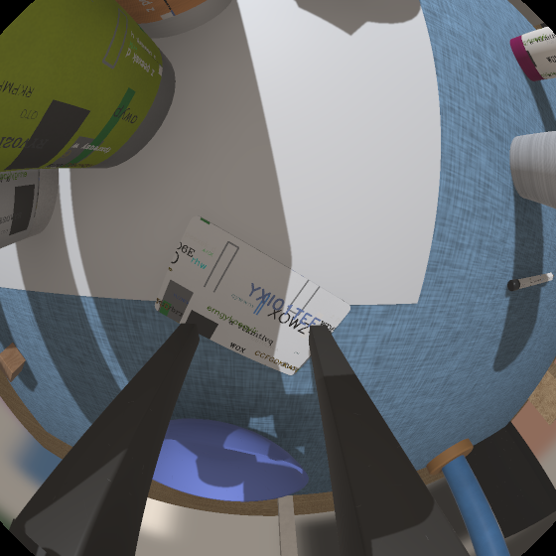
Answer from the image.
(1) The bowl at (225, 465) is it farther from camera than the point at (433, 309)?
Solution: Yes
(2) depth of the pencil at (528, 281)
Report lengths in inches. Leave out the unit.
Solution: 4.1
(3) Based on this photo, what's the distance between the point at (394, 239) and the card at (245, 298), in inches? Leave out the unit.
Solution: 3.0
(4) Estimate how far from the lens the card at (245, 298) is. Report lengths in inches. Leave out the unit.
Solution: 4.1
(5) I'd like the distance from the camera to the point at (379, 275). Report lengths in inches. Leave out the unit.
Solution: 4.1
(6) Measure how far the bowl at (225, 465) and the pencil at (528, 281) are from each other. Report lengths in inches. Leave out the unit.
Solution: 12.3
